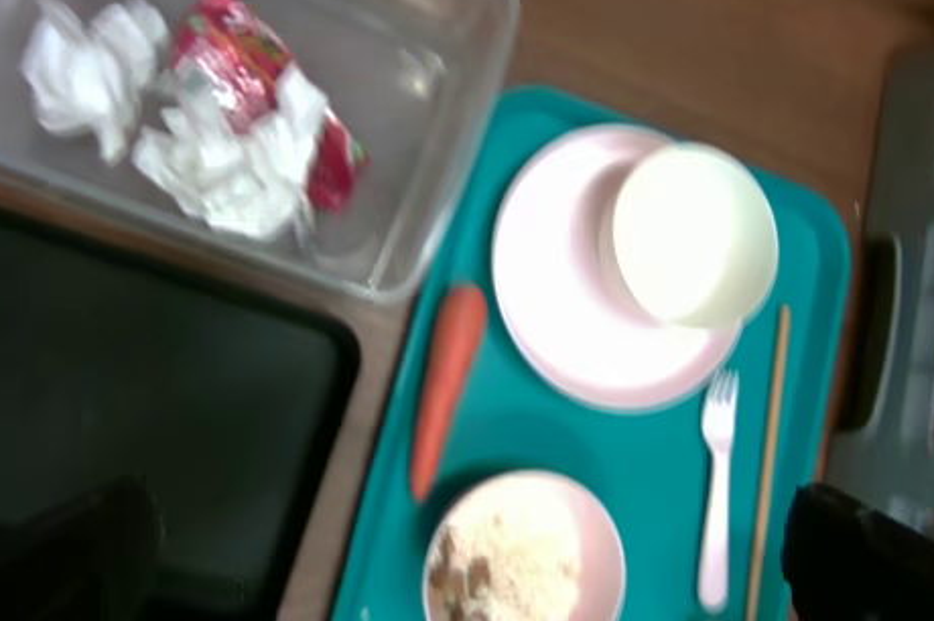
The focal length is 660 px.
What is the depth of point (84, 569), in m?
0.08
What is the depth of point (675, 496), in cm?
45.1
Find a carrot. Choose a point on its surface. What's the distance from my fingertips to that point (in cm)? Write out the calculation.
Where the fingertips would meet: pixel (466, 507), depth ≈ 9.5 cm
Carrot: pixel (463, 311), depth ≈ 39.8 cm
Ahead = object depth - fingertip depth = 39.8 - 9.5 = 30.3 cm
Right of the fingertips ≈ -0.5 cm
Down from the fingertips ≈ -1.1 cm
Distance = sqrt(ahead^2 + right^2 + down^2) = sqrt(30.3^2 + (-0.5)^2 + (-1.1)^2) = 30.3 cm
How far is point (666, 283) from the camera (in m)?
0.42
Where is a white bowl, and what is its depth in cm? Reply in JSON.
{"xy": [604, 599], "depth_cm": 39.3}
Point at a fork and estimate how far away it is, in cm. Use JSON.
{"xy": [721, 396], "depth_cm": 46.0}
